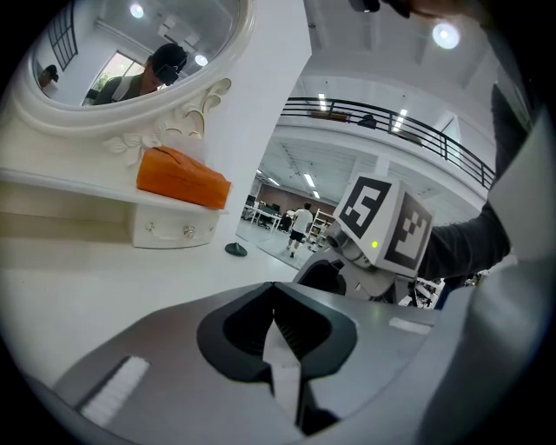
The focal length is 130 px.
[request] Could you figure out which of point (367,285) and point (215,146) is farther away?
[reply] Point (215,146)
[request] Point (262,135) is how far from the camera (cm)?
[reply] About 51.3 cm
[request] Between point (380,142) and point (206,209), which is further from where the shot was taken?
[reply] Point (380,142)
[request] What's the depth to point (195,198) (cm)?
[reply] About 20.4 cm
[request] I need to know: is point (326,136) over 90 cm from the camera? (yes/no)
[reply] Yes
[request] Taking depth into account, what's the distance between point (215,146) and point (206,209) (cm)?
[reply] About 22.5 cm
